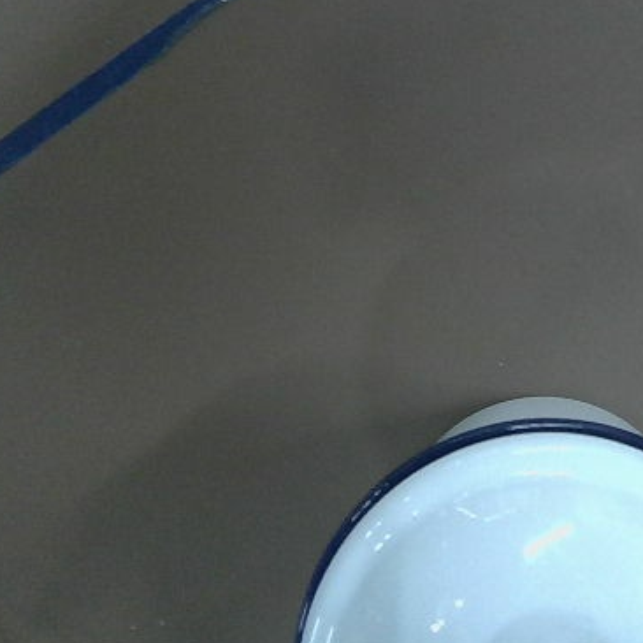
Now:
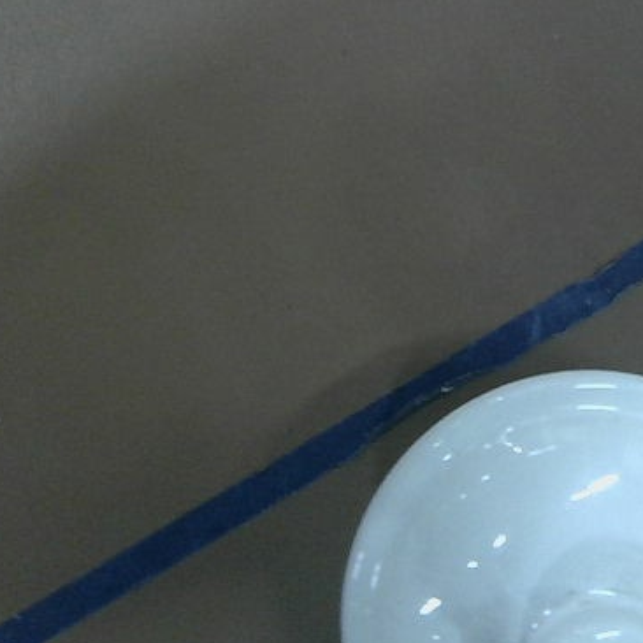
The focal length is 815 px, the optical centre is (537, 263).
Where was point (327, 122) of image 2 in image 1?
out of view
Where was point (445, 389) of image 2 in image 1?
out of view
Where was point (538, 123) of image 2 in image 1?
out of view
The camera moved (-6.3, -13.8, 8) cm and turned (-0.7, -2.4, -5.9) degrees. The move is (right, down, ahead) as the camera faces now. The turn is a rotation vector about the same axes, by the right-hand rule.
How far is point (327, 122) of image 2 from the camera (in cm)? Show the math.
Same point in image 1: out of view, so can't triangulate
Estimated depth ≈ 20.3 cm
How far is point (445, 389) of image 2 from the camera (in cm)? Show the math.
Same point in image 1: out of view, so can't triangulate
Estimated depth ≈ 20.3 cm
